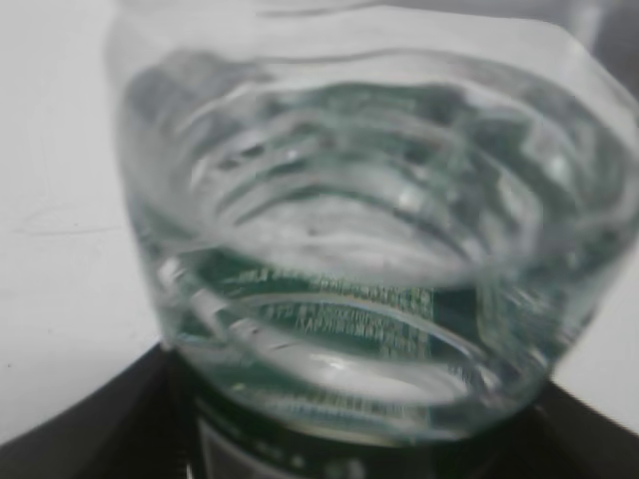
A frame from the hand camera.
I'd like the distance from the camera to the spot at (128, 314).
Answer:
0.179 meters.
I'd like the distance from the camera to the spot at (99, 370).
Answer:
0.159 meters.
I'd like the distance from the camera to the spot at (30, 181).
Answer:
0.240 meters.
